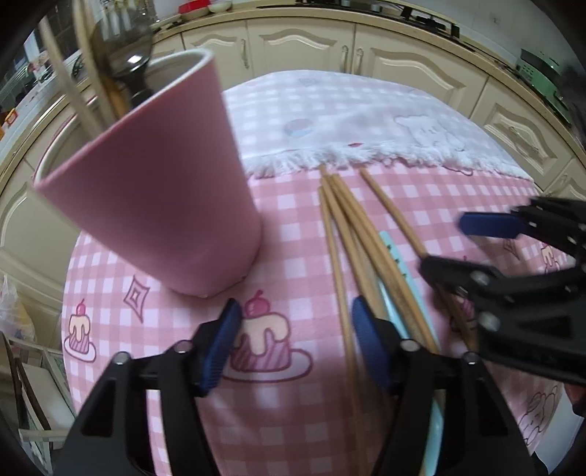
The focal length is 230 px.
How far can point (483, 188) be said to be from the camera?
161 millimetres

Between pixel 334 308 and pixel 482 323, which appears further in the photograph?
pixel 334 308

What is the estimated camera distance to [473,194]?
15.8 cm

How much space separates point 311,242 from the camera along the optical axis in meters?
0.141

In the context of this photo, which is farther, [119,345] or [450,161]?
[450,161]

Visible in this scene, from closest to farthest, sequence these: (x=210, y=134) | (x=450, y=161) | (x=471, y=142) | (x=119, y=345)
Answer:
(x=210, y=134)
(x=119, y=345)
(x=450, y=161)
(x=471, y=142)

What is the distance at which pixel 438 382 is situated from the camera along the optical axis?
58 mm

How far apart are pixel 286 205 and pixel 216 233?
0.239 feet

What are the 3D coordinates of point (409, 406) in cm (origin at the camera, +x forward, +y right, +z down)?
(4.6, 3.3, 4.6)

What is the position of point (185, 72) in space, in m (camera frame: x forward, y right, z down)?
(0.067, -0.047, -0.075)

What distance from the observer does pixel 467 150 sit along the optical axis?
0.178 m

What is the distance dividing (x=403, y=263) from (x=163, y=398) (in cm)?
14.0

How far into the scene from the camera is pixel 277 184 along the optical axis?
0.162 metres

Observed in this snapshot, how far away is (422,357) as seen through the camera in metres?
0.064

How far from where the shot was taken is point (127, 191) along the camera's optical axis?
0.155 ft

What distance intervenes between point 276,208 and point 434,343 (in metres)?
0.133

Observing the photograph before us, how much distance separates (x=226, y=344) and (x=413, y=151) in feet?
0.660

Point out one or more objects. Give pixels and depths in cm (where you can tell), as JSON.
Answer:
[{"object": "dark spoon", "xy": [124, 55]}, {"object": "pink utensil cup", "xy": [160, 190], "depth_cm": 5.5}, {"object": "pink checked cloth", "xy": [293, 204], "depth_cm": 15.3}, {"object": "pale blue utensil", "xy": [394, 252], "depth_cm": 13.3}]
